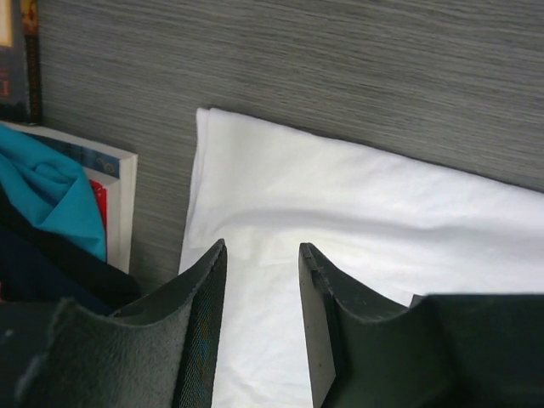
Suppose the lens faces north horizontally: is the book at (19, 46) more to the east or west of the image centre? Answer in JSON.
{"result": "west"}
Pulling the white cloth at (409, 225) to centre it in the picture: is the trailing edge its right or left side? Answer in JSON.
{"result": "right"}
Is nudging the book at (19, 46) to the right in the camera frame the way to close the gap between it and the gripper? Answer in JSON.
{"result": "yes"}
